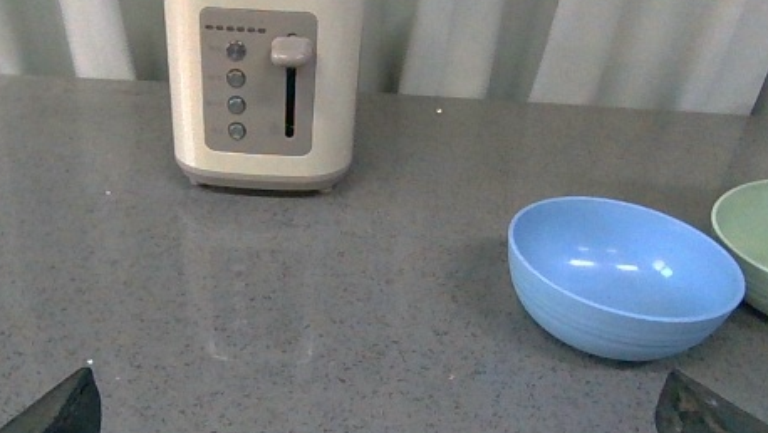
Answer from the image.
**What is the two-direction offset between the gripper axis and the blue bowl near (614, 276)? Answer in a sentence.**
Shift 7.9 inches right and 6.8 inches down.

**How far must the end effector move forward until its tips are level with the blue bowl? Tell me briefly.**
12.2 inches from the fingertips.

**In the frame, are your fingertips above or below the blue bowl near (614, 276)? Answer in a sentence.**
In the frame, the fingertips are below the blue bowl near (614, 276).

